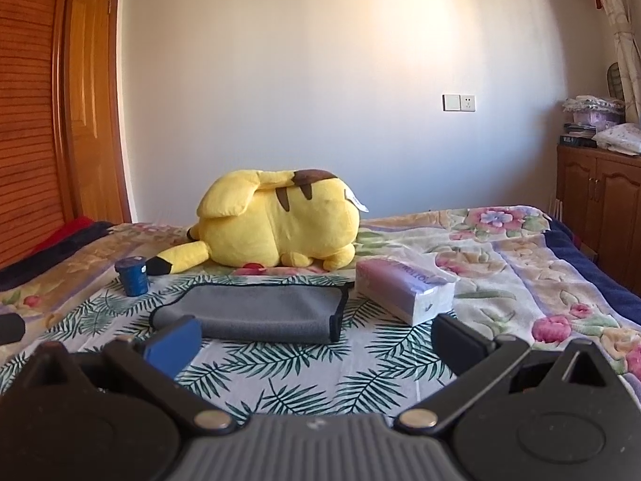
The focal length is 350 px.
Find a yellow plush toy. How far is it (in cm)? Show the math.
Position in the image: (293, 218)
Edge pixels: (254, 170), (257, 262)
Size in the image = √((257 - 254)² + (262 - 170)²) = 92 px
True size ≈ 21.3 cm
Distance = focal length · true size / size in the image = 350 · 21.3 / 92 = 81.0 cm
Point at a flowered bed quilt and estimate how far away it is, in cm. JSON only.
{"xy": [516, 286], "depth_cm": 59.3}
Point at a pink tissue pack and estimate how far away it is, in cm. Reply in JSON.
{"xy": [414, 292], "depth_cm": 46.8}
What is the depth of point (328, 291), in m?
0.59
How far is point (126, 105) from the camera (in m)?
1.79
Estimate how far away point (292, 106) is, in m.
1.69
